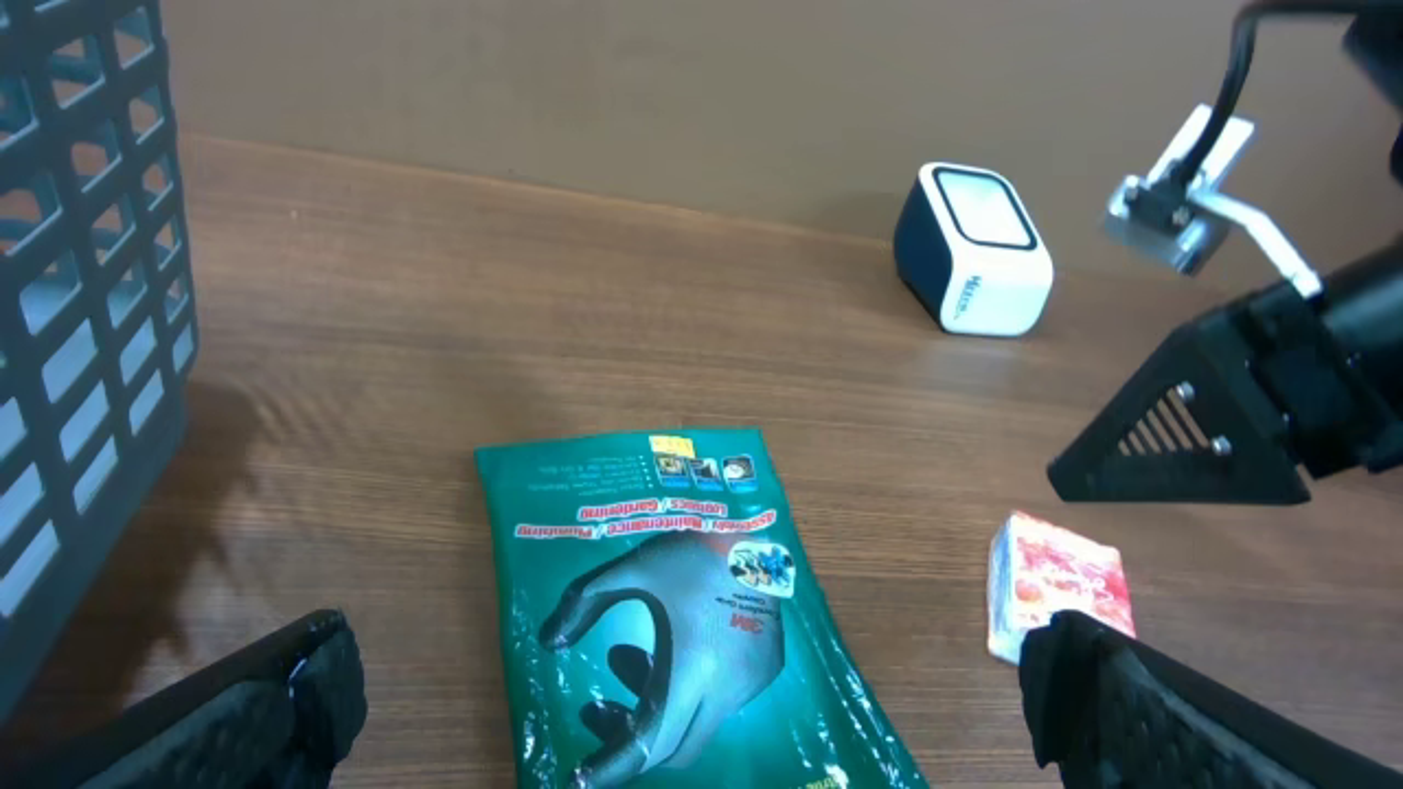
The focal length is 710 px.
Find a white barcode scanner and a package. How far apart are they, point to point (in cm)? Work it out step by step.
White barcode scanner: at (967, 244), depth: about 50.9 cm
Package: at (685, 682), depth: about 24.6 cm
Offset in the image plane: about 28.6 cm
Depth offset = 50.9 - 24.6 = 26.3 cm
Straight-line distance = sqrt(offset in the image plane^2 + depth offset^2) = sqrt(28.6^2 + 26.3^2) = 38.9 cm
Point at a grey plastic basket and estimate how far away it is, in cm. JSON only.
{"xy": [99, 338], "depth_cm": 23.0}
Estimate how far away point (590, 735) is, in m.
0.23
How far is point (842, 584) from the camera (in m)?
0.32
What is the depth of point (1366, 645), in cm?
36.0
